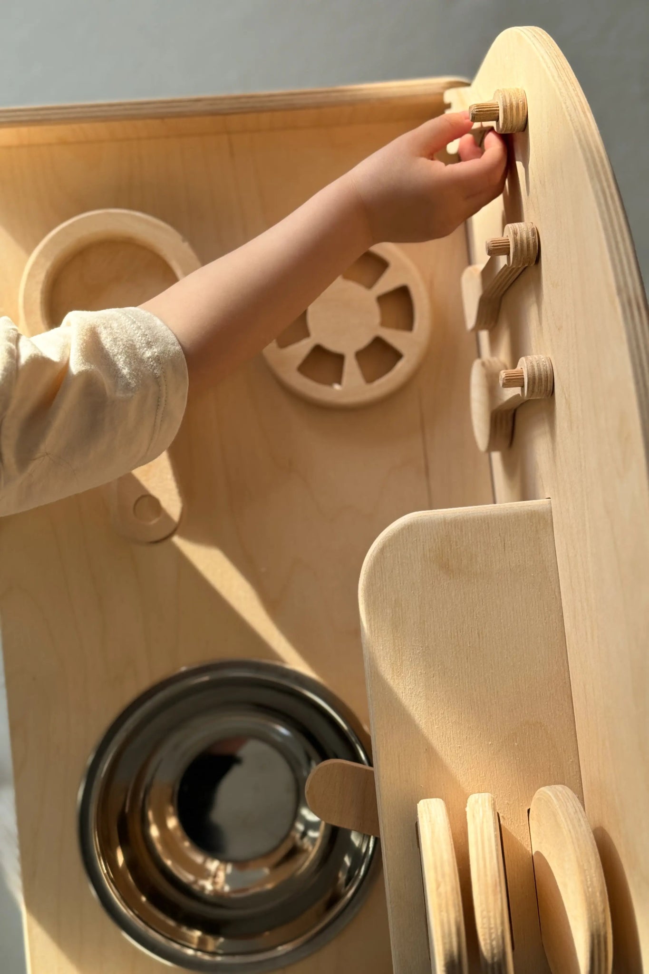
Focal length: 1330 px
Checking: how far is the round wooden ring seen at (x=85, y=238) from my camera right now?

I'd say 994 millimeters.

For this image, determine the depth of the spot at (x=248, y=781).

It's roughly 1025 millimeters from the lens.

In this image, which is closer: the spot at (x=254, y=40) or the spot at (x=236, y=692)?

The spot at (x=236, y=692), it seems.

